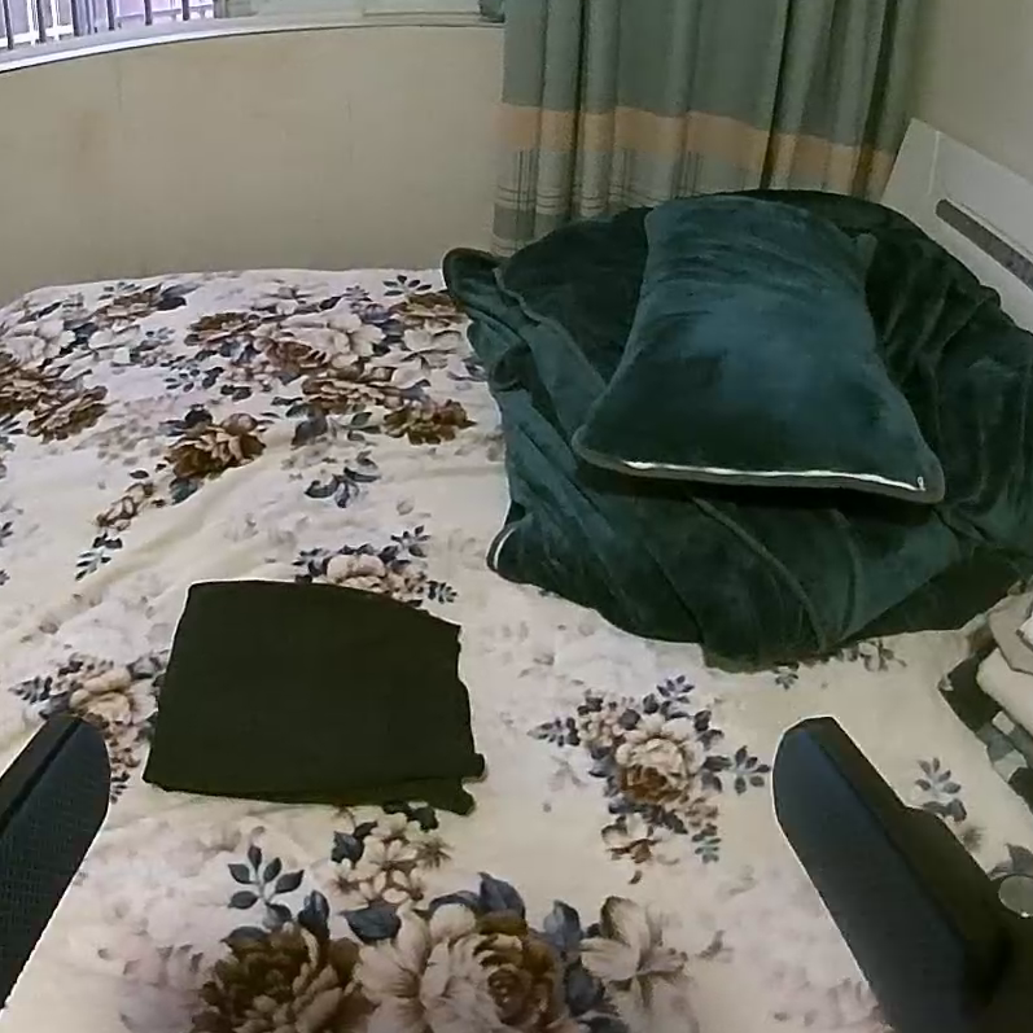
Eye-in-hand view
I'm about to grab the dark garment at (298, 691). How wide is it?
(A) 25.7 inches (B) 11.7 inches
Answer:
B
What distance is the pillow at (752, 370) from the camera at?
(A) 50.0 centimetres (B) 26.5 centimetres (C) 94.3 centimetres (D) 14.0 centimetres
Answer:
C
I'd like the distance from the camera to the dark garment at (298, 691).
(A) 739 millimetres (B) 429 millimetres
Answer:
A
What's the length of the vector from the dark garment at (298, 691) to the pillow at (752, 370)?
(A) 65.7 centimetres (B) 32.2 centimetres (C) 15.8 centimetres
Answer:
A
